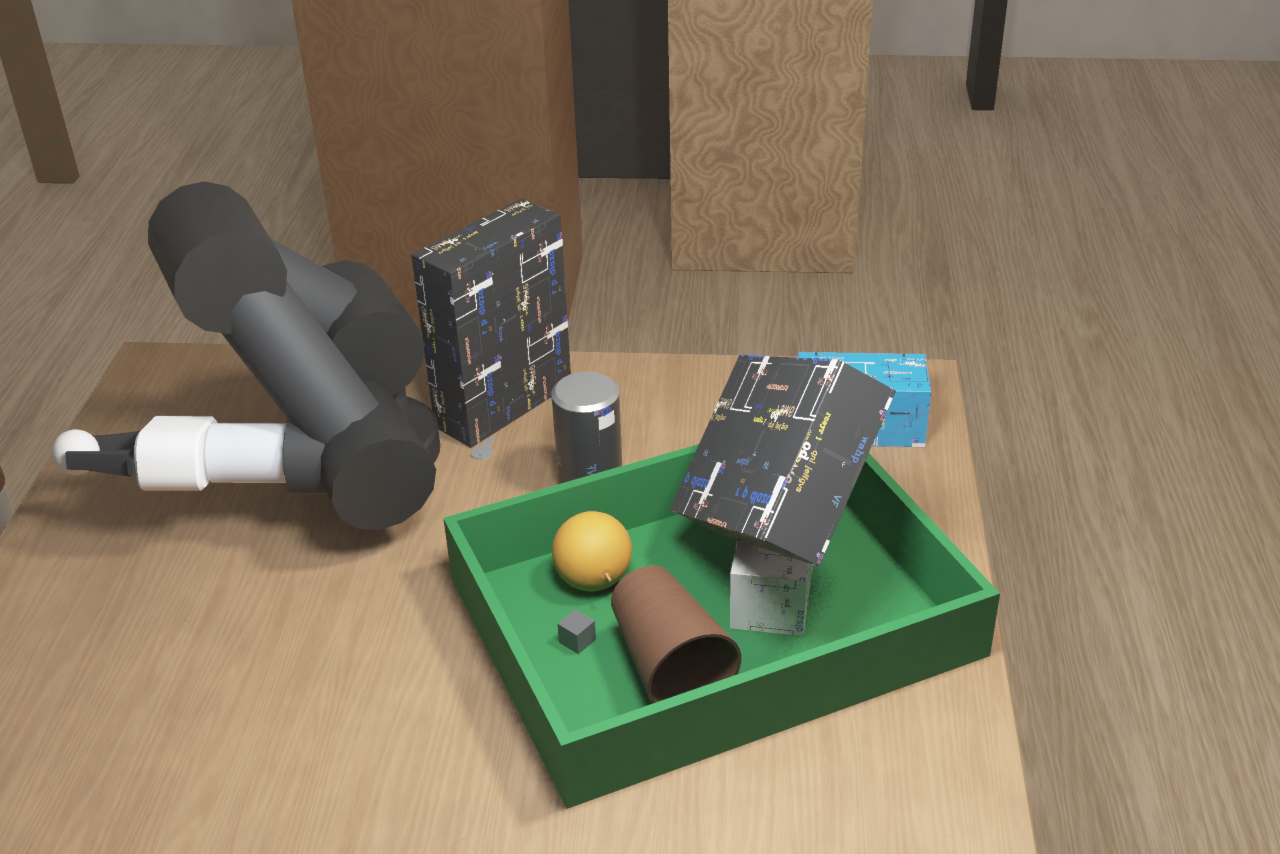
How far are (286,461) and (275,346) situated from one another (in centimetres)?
10.8

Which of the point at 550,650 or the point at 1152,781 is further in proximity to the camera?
the point at 1152,781

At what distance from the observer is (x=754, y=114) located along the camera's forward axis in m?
2.880

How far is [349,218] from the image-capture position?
9.074ft

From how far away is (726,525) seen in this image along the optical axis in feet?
4.145

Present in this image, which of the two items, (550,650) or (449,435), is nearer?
(550,650)

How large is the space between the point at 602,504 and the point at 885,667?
322mm

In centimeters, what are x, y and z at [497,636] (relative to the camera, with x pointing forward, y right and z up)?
(127.3, -12.1, -17.9)

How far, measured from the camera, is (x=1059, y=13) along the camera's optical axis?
152.02 inches

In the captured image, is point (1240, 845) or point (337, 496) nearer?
point (337, 496)

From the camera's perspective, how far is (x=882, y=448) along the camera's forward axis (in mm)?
1557

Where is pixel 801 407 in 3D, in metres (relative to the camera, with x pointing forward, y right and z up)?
(1.236, 0.134, 0.016)

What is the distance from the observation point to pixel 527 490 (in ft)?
4.974

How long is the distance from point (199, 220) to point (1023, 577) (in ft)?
4.826

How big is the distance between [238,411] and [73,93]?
2.642 metres

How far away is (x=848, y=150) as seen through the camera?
290.9cm

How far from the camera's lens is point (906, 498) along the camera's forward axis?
54.05 inches
